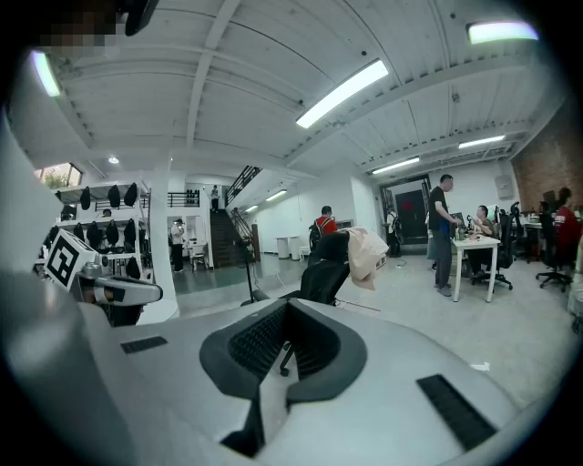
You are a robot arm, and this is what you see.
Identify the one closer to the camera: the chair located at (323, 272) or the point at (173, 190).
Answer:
chair located at (323, 272)
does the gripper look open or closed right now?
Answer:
i can't tell for sure from this view.
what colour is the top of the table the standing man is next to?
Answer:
white
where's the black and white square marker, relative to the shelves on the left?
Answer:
it's in front of the shelves, near the left edge of the view.
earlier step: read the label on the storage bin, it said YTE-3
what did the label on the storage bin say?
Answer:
YTE-3
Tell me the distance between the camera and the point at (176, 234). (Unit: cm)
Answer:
344
